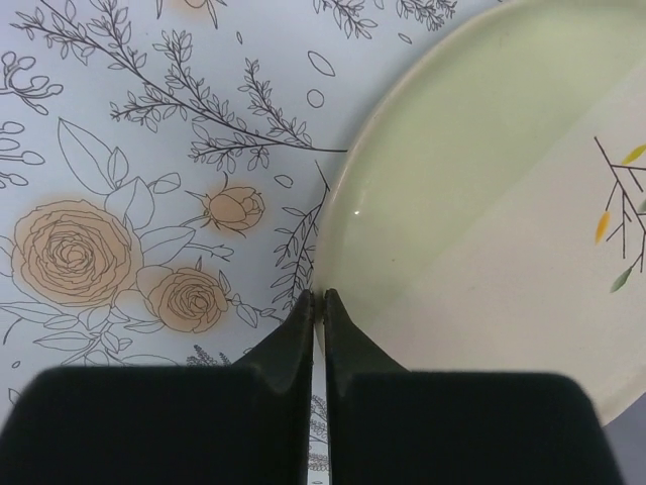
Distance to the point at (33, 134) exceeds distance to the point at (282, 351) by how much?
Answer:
The gap is 1.3 inches.
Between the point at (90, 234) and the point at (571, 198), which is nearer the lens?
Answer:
The nearer one is the point at (90, 234).
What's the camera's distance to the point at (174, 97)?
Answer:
Its depth is about 5.0 inches.
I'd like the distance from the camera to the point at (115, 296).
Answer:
5.6 inches from the camera.
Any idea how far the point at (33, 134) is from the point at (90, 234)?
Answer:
It comes to 1.4 inches.
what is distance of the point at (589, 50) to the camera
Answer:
It's about 5.8 inches away.
